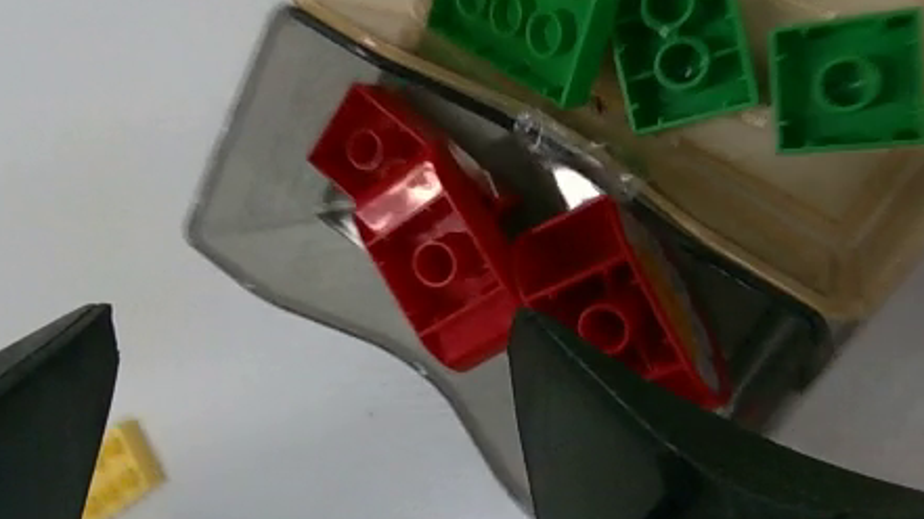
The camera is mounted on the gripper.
With columns numbered from the right edge, is the column shift that would bring the yellow lego near <128, 469> to the centre negative or positive? Negative.
Imagine a barrier running down the right edge of the frame. Which would be nearer to it sideways, the red lego near <589, 268> or the yellow lego near <128, 469>? The red lego.
If they were exactly equal in size, which would fill less of the frame: the yellow lego near <128, 469> or the red lego near <589, 268>? The yellow lego.
If a grayscale depth render shows close things white and distant things black, which would be whiter, the red lego near <589, 268> or the yellow lego near <128, 469>? The red lego.
With y measured upward from the image's bottom edge, which of the yellow lego near <128, 469> or the red lego near <589, 268> comes first when sorting by y descending? The red lego.
